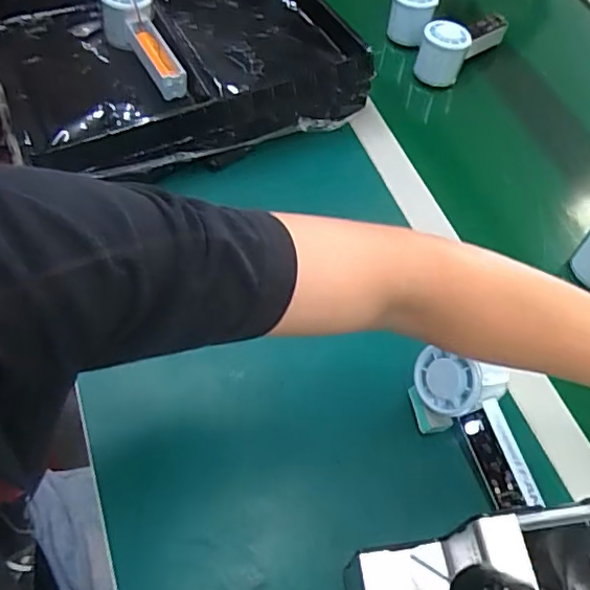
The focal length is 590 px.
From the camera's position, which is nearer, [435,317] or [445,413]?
[435,317]

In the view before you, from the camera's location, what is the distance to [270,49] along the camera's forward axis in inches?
27.73

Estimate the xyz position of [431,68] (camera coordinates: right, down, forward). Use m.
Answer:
(0.169, -0.281, 0.725)

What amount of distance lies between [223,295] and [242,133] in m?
0.362

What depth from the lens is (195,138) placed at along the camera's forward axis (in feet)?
1.954

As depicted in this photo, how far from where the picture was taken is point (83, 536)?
0.598 metres

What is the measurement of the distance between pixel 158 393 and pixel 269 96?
0.324 metres

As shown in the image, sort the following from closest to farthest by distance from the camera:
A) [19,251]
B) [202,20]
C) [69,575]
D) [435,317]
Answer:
1. [19,251]
2. [435,317]
3. [69,575]
4. [202,20]

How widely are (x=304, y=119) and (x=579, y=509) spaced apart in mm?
478

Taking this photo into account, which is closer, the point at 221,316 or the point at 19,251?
the point at 19,251

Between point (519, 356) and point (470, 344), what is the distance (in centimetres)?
3.4

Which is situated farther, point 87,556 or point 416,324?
point 87,556

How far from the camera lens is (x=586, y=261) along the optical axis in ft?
1.853

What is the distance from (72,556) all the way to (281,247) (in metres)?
0.445

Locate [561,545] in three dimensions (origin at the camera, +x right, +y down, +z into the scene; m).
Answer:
(0.160, 0.150, 0.355)

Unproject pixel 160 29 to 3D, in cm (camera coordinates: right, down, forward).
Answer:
(-14.8, -29.4, 65.2)

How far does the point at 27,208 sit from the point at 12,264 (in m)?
0.026

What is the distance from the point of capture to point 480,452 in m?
0.456

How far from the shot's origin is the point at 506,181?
0.800 m

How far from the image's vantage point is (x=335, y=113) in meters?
0.669

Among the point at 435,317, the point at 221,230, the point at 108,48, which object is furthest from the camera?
the point at 108,48

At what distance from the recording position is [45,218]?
24.7cm

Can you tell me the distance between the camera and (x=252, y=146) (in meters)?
0.646
